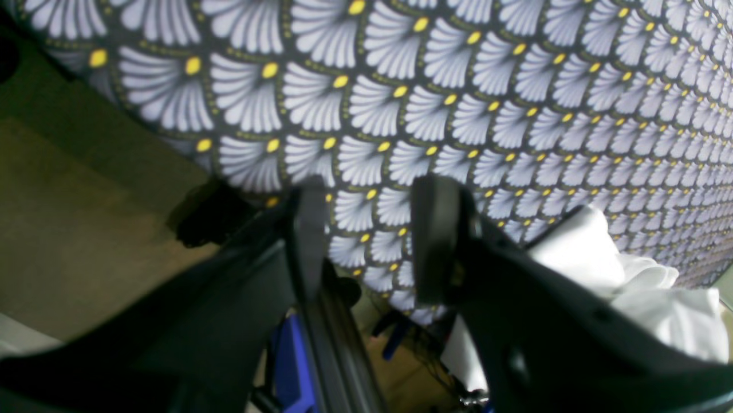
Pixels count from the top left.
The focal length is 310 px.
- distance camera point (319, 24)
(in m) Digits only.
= 0.110
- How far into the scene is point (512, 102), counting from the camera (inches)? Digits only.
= 6.4
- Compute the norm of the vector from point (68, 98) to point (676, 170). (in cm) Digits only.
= 97.0
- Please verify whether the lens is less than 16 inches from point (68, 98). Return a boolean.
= false
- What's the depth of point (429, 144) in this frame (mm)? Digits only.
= 160
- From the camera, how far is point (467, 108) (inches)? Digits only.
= 6.1
